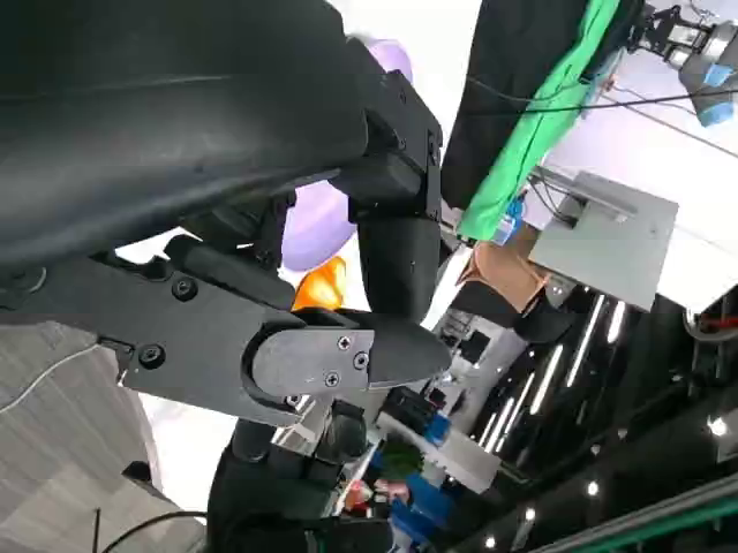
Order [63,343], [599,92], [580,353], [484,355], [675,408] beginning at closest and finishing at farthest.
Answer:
1. [63,343]
2. [599,92]
3. [675,408]
4. [580,353]
5. [484,355]

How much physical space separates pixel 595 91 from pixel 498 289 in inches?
28.92

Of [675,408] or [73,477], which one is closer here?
[73,477]

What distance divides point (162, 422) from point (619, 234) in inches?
54.25

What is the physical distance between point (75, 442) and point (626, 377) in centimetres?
415.8

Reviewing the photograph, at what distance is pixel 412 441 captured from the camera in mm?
5541

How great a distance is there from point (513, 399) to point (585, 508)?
1.934m

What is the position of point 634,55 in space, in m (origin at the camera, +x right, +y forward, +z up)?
(1.012, 1.749, 0.871)

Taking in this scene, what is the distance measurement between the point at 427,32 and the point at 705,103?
3.601 ft

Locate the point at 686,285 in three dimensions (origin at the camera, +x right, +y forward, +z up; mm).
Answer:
(1447, 2088, -32)

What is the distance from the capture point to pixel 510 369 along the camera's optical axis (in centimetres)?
606.5

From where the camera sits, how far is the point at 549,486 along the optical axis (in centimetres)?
421.5

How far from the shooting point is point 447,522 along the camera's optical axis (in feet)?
17.854

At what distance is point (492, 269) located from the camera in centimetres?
133.9

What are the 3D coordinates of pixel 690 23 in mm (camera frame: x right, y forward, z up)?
(670, 954, 544)

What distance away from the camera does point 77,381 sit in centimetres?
136.2

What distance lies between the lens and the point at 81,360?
4.355ft

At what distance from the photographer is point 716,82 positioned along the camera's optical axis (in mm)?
1047

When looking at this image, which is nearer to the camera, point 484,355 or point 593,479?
point 593,479

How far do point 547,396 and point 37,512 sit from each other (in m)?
4.863

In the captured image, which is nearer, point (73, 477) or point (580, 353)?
point (73, 477)

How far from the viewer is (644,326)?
427.9 centimetres

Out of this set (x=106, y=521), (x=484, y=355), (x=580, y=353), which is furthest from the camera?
(x=484, y=355)
